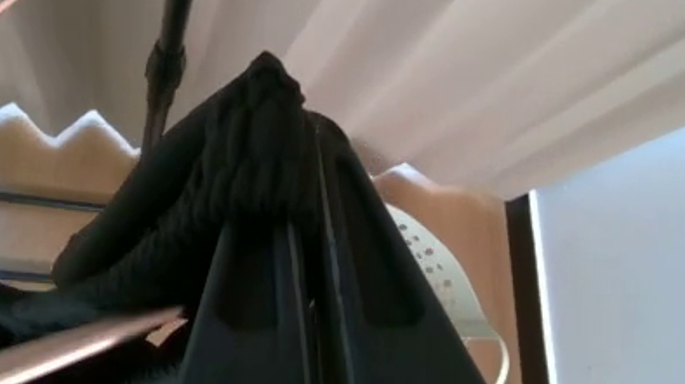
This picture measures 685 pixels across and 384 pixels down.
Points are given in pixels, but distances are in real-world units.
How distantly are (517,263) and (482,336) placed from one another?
529 millimetres

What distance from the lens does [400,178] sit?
1.529 meters

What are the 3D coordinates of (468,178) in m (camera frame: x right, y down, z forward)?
(0.308, -0.036, 1.478)

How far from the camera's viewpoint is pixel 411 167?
141.5 cm

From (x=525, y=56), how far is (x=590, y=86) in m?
0.171

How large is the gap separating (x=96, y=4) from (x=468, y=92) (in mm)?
648

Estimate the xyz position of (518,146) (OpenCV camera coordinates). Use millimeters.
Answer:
(374, -99, 1287)

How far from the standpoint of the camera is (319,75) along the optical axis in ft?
3.307

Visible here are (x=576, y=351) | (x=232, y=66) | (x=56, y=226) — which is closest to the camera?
(x=232, y=66)

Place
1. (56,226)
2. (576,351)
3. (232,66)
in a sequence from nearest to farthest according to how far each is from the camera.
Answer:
(232,66) < (56,226) < (576,351)

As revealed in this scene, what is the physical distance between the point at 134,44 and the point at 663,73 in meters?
0.859

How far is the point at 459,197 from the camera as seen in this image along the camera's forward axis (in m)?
1.583

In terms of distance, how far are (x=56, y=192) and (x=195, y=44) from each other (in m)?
0.509

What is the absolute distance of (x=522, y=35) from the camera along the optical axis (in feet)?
2.851

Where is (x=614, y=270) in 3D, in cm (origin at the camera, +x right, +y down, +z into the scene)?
(56.9, 16.5, 129.9)

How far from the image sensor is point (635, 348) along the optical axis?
123.9 cm

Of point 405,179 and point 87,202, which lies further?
point 405,179

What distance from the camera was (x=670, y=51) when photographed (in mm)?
924

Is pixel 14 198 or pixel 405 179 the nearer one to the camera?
pixel 14 198

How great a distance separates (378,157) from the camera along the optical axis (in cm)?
133.9

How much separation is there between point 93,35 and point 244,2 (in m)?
0.301

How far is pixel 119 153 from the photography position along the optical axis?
4.104ft

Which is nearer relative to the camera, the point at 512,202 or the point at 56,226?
the point at 56,226
